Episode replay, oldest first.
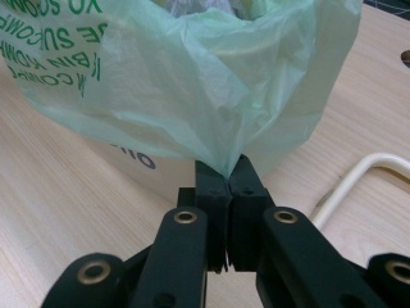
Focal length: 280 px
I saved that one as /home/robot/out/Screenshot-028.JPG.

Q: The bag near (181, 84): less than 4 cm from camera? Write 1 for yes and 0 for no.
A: 0
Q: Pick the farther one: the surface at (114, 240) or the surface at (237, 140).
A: the surface at (114, 240)
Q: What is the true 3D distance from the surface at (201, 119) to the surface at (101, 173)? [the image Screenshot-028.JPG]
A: around 15.1 cm
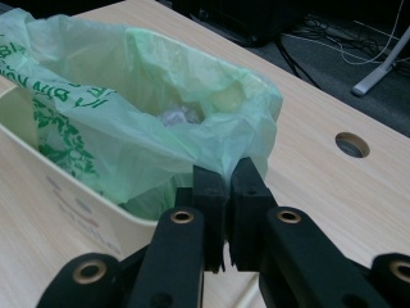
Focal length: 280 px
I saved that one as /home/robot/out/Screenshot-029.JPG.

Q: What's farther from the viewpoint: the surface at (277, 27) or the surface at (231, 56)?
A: the surface at (277, 27)
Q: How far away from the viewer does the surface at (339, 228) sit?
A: around 31.7 cm
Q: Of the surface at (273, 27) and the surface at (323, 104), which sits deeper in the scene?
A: the surface at (273, 27)
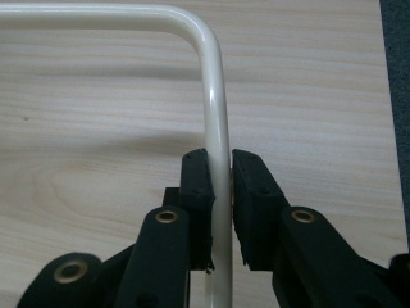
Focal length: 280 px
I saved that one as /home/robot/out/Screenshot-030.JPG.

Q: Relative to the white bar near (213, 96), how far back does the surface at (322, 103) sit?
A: around 9.5 cm
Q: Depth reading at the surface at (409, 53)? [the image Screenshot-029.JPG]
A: around 182.5 cm
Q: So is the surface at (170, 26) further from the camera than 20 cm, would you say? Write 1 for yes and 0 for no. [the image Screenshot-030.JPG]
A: 0
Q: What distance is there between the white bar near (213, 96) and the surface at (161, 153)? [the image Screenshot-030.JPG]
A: around 9.5 cm
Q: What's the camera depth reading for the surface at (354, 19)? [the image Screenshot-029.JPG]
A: around 205.5 cm
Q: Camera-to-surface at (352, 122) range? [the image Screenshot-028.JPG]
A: around 27.4 cm
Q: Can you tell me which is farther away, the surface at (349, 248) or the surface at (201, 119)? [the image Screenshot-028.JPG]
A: the surface at (349, 248)
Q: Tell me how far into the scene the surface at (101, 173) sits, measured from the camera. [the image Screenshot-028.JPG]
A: around 22.2 cm
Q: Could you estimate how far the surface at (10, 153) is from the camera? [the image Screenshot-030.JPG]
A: around 18.8 cm
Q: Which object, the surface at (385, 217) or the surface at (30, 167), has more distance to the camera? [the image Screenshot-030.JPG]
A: the surface at (30, 167)
